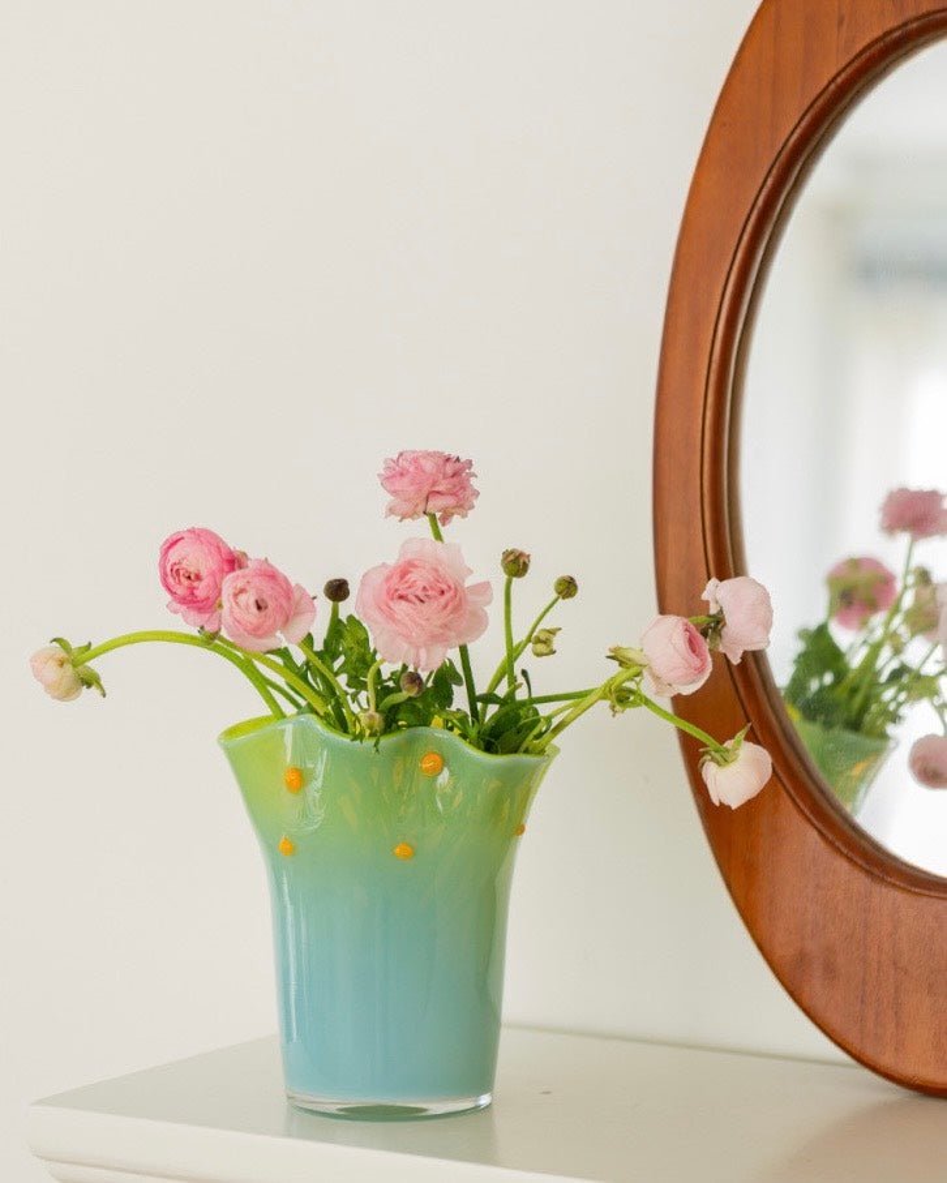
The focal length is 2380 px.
Distance from camera: which is greater, the turquoise glass vase located at [385, 907] or pixel [295, 261]?
Pixel [295, 261].

In terms of depth, which comes first from the camera: pixel [128, 706] or the vase base?
The vase base.

The wavy glass vase rim is how far from the camera? I need it in m. No need to be exact.
1.2 m.

Estimate the camera's range to pixel [748, 697]. I need it in m. No need to be exact.
1.3 m.

From the viewpoint of this shot, is pixel [425, 887] under 0.7 m away? Return a boolean.
False

From the turquoise glass vase located at [385, 907], how far is pixel [128, 706]? I need it in m. No need to be exact.
0.4 m.

